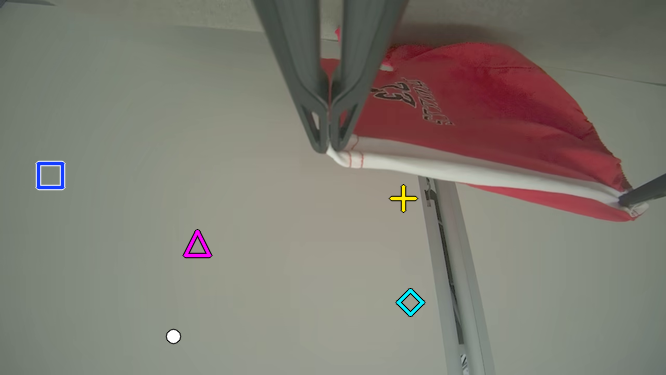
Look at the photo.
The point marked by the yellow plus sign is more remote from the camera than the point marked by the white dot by thirteen centimetres.
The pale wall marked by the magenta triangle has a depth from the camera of thirty-six centimetres.
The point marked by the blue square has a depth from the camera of thirty-seven centimetres.
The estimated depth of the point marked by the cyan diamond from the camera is thirty-seven centimetres.
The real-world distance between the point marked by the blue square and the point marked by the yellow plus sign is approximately fifty-five centimetres.
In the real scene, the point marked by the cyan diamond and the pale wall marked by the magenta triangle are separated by thirty-two centimetres, point to point.
